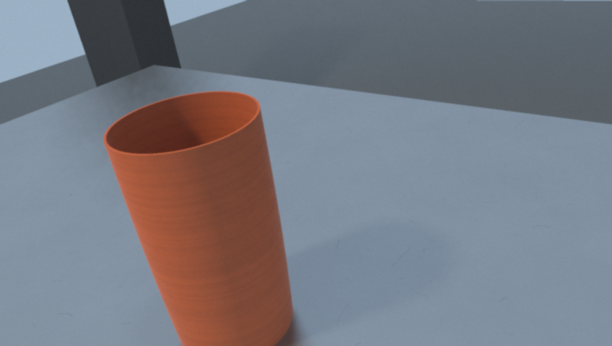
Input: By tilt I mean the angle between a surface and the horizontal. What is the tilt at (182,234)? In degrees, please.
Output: 89
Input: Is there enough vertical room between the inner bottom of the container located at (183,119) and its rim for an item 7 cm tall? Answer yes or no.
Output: yes
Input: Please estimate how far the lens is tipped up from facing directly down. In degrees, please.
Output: 62
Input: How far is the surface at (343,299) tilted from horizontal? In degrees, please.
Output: 0
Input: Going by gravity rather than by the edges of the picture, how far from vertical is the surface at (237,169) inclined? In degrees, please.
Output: 0
